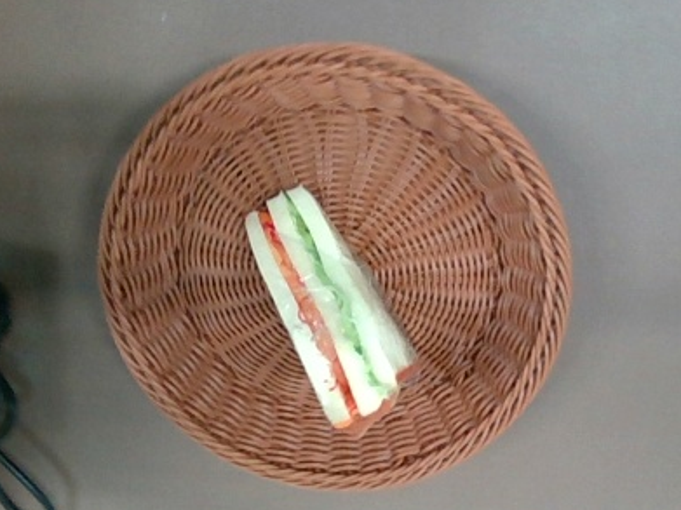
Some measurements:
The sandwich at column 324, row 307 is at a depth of 38 cm.
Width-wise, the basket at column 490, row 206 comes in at 29 cm.
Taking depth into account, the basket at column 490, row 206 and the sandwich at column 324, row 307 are 13 cm apart.
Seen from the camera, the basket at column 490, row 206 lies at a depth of 43 cm.
